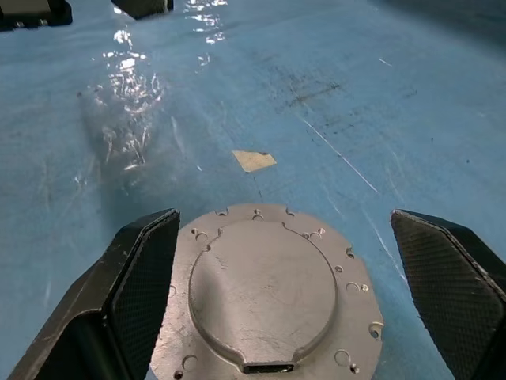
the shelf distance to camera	Not found.
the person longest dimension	Not in frame.
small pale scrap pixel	[254, 161]
